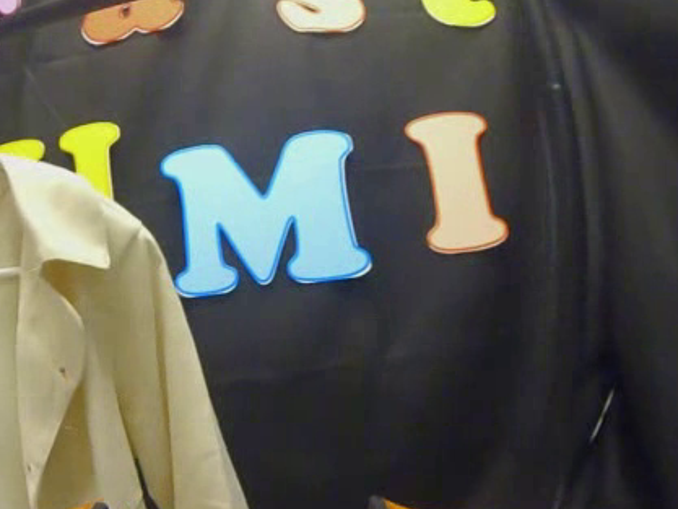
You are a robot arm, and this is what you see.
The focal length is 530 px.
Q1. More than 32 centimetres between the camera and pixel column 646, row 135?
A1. yes

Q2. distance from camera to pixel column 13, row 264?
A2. 31.2 centimetres

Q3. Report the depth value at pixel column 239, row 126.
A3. 92.7 centimetres

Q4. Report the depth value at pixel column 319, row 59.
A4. 95.3 centimetres

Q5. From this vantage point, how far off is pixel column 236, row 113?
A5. 92.8 centimetres

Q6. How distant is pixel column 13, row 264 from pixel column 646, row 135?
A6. 92.7 centimetres

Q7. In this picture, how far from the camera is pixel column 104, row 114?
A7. 90.3 centimetres

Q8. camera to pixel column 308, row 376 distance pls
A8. 93.5 centimetres

